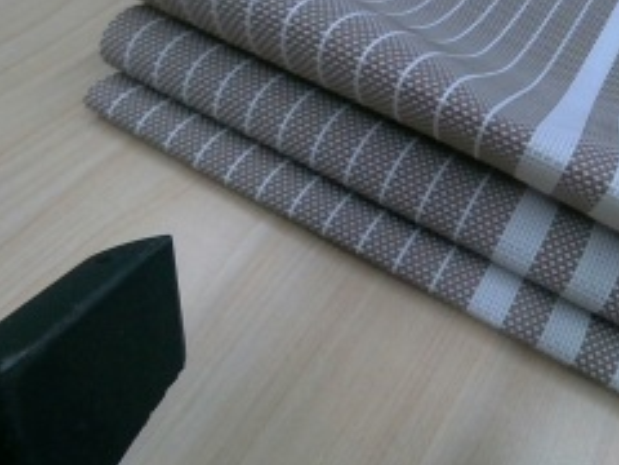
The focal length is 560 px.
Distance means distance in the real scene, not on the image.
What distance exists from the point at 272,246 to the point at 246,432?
5.8 centimetres

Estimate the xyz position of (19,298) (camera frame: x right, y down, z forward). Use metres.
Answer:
(-0.083, 0.019, 0.178)

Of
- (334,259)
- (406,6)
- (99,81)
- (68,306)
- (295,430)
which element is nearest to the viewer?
(68,306)

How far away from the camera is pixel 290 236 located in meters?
0.19

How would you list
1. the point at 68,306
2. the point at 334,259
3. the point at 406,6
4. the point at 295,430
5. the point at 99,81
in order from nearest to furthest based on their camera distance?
the point at 68,306 → the point at 295,430 → the point at 334,259 → the point at 99,81 → the point at 406,6

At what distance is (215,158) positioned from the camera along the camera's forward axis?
19.5 cm

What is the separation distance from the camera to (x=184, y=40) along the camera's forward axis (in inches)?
7.89

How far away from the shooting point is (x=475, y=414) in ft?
0.50

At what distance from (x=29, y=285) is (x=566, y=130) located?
0.531 ft

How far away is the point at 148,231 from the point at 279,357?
62mm

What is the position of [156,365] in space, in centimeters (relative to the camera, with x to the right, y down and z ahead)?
(-2.1, 1.8, 8.3)

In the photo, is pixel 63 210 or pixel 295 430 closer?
pixel 295 430

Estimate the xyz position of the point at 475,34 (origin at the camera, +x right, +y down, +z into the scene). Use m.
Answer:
(0.075, -0.090, 0.242)

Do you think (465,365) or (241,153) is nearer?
(465,365)

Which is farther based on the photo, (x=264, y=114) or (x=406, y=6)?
(x=406, y=6)

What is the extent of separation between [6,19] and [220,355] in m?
0.18

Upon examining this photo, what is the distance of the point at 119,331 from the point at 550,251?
119mm

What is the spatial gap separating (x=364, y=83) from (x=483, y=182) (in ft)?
0.15

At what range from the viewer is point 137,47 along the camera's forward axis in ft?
0.66

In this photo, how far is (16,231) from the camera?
192 millimetres

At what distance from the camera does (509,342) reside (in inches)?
6.42

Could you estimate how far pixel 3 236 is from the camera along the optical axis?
7.51 inches

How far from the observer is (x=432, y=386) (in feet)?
0.52
